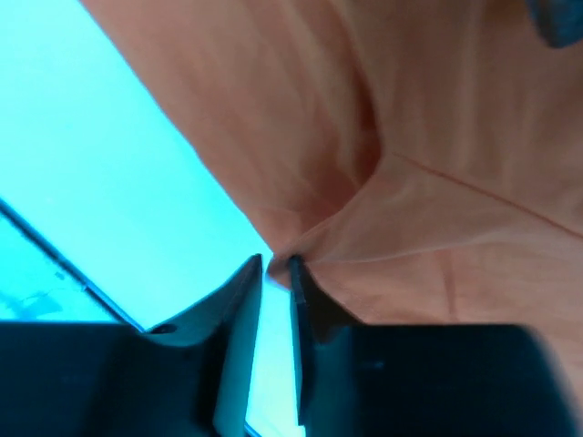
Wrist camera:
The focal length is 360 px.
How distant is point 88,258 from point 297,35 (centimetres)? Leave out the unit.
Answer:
25.8
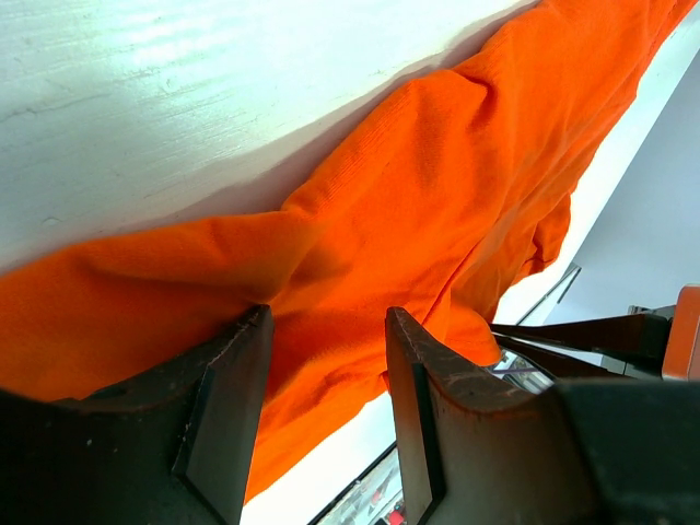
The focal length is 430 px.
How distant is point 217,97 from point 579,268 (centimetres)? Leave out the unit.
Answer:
71.9
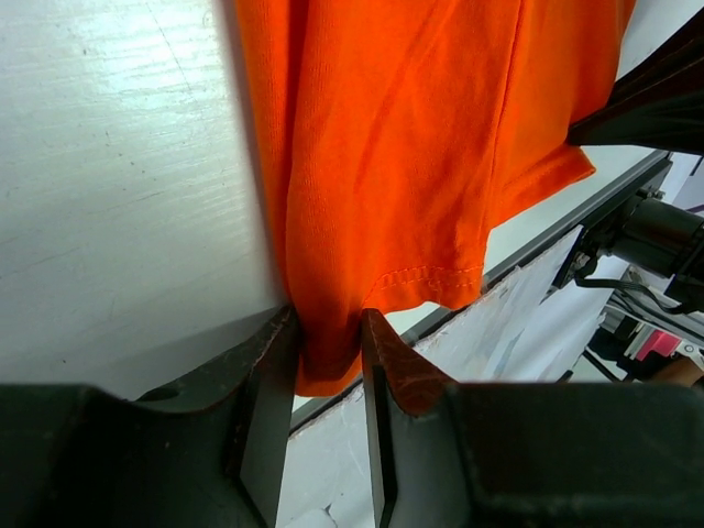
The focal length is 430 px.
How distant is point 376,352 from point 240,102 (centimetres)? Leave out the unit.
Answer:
6.5
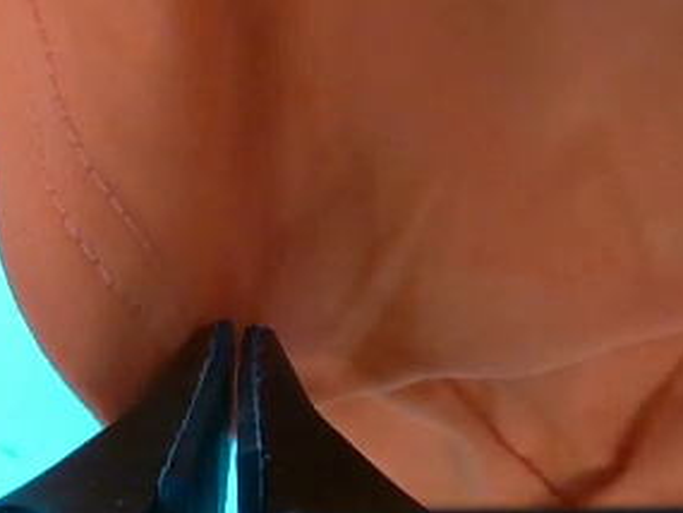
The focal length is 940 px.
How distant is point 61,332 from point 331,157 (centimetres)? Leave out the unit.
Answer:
4.9
